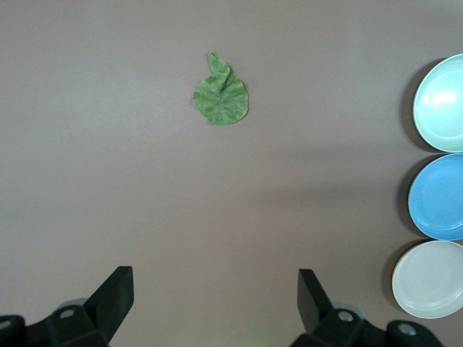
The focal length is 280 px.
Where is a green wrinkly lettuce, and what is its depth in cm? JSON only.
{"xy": [221, 97], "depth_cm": 58.4}
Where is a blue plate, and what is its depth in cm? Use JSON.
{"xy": [436, 191], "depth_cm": 62.2}
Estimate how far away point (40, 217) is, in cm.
63.3
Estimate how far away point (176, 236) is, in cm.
64.5
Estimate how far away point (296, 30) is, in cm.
56.7
